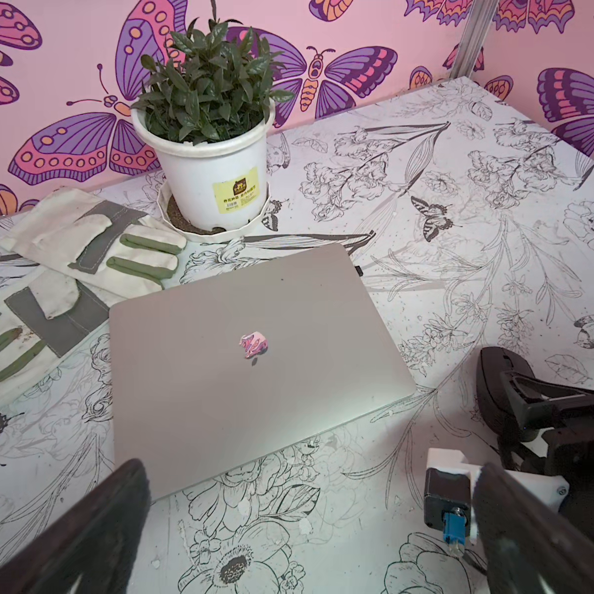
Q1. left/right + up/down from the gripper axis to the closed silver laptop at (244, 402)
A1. It's 7.1 centimeters left and 16.5 centimeters down in the gripper's frame.

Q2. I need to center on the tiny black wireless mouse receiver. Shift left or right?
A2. I'm going with right.

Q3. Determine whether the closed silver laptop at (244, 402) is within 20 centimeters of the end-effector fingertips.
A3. nope

